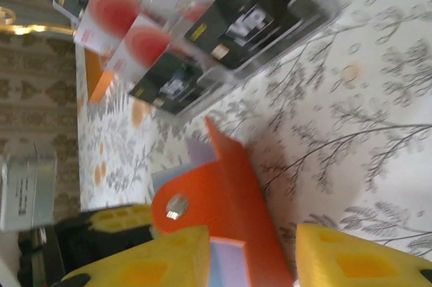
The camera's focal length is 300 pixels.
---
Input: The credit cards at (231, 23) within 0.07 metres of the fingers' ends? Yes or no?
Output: No
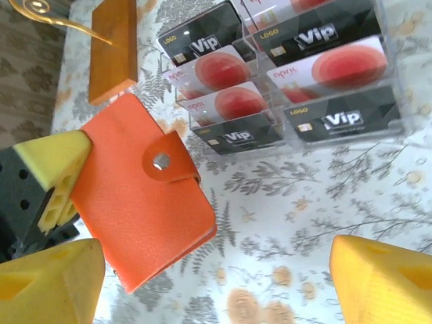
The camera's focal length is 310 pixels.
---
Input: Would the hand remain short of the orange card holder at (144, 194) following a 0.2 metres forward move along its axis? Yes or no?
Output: No
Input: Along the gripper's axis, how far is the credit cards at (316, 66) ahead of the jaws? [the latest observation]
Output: About 0.169 metres
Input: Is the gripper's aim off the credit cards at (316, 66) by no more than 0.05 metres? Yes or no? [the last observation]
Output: No
